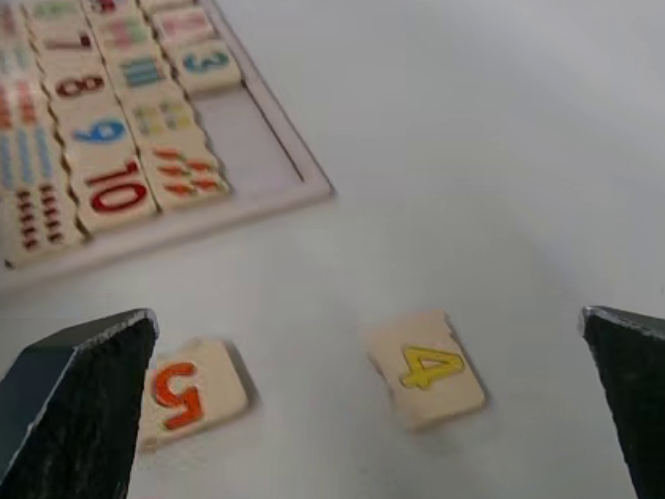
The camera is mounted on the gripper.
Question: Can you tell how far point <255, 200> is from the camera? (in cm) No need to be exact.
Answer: 24 centimetres

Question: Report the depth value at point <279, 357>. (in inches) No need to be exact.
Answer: 8 inches

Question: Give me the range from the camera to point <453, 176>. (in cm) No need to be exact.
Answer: 25 centimetres

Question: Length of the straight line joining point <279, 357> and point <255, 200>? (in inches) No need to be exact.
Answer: 3 inches

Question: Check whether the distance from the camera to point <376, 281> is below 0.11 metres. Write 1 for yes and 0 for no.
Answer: 0

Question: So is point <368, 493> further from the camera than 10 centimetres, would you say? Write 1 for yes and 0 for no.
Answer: 1

